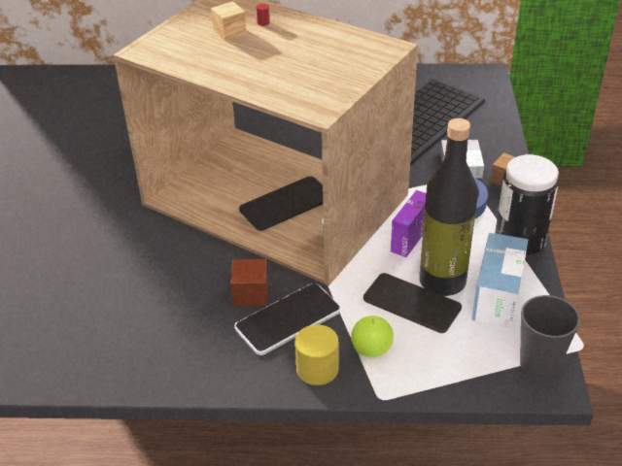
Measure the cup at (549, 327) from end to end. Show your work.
Real span ≈ 11.9 cm
Endpoints: (548, 379), (551, 296)
Apparent span = √((551 - 548)² + (379 - 296)²) = 83 px
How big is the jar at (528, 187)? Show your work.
Real span ≈ 13.3 cm
Endpoints: (519, 237), (535, 155)
Apparent span = √((535 - 519)² + (237 - 155)²) = 84 px
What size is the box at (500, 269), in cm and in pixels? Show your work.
Real span ≈ 14.2 cm
Endpoints: (491, 324), (507, 236)
Apparent span = √((507 - 491)² + (324 - 236)²) = 89 px
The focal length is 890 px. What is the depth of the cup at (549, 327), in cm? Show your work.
Distance from the camera = focal length · real span / apparent span = 890 · 11.9 / 83 = 127.6 cm
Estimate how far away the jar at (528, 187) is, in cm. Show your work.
Distance from the camera = focal length · real span / apparent span = 890 · 13.3 / 84 = 140.9 cm
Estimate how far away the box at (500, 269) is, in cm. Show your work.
Distance from the camera = focal length · real span / apparent span = 890 · 14.2 / 89 = 142.0 cm
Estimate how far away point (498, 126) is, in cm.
175.1
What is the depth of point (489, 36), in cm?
188.4
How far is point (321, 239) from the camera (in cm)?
150.5
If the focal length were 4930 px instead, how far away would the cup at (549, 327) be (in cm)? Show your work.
Distance from the camera = focal length · real span / apparent span = 4930 · 11.9 / 83 = 706.8 cm
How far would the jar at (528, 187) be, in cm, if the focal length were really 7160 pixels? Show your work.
Distance from the camera = focal length · real span / apparent span = 7160 · 13.3 / 84 = 1133.7 cm
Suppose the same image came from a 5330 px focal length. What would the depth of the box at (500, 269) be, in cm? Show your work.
Distance from the camera = focal length · real span / apparent span = 5330 · 14.2 / 89 = 850.4 cm
